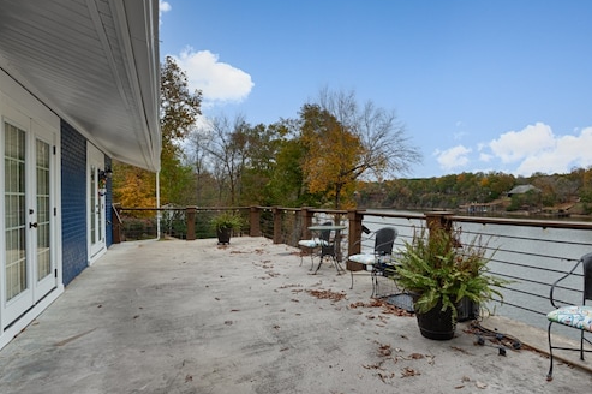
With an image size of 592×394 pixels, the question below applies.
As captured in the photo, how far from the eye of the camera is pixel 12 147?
11.0ft

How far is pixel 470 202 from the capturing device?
4924 millimetres

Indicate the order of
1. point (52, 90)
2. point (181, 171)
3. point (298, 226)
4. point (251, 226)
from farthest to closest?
point (181, 171), point (298, 226), point (251, 226), point (52, 90)

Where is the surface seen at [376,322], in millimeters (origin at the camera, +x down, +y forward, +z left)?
(1192, 3248, -770)

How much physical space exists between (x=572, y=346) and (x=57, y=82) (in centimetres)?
501

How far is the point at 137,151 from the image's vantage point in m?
8.01

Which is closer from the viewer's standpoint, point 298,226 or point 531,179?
point 531,179

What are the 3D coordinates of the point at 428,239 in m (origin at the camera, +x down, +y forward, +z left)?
(0.39, 3.09, -1.21)

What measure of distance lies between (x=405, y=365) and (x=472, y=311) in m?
1.22

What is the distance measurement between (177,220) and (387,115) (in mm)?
11807

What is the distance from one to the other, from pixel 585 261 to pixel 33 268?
4902 mm

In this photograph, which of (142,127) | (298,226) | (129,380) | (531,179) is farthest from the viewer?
(298,226)

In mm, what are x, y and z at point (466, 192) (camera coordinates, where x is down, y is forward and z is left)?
(-72, 5917, -3000)

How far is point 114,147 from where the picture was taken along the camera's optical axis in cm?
809

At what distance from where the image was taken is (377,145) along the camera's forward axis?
18.4 m

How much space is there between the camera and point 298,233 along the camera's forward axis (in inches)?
500

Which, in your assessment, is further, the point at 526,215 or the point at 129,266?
the point at 129,266

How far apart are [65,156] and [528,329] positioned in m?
5.95

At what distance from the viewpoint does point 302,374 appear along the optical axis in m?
2.31

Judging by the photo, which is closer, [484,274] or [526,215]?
[484,274]

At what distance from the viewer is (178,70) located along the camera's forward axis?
15.4 meters

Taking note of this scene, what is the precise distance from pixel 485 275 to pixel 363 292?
67.5 inches

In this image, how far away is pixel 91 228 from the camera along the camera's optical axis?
698 centimetres
